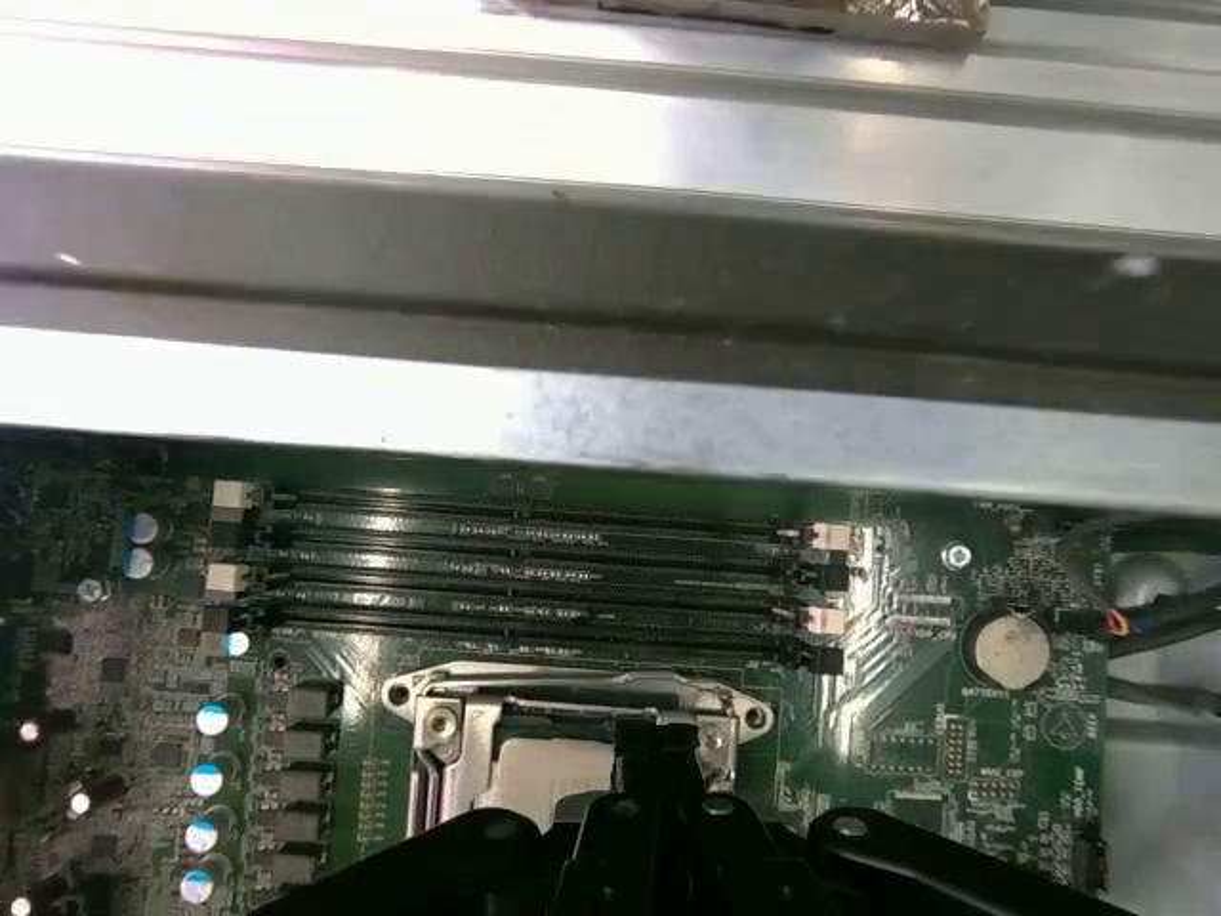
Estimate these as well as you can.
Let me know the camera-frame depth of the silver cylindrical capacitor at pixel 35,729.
18 centimeters
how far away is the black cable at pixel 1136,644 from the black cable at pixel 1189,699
3 centimeters
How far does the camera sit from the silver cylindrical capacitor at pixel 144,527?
19 centimeters
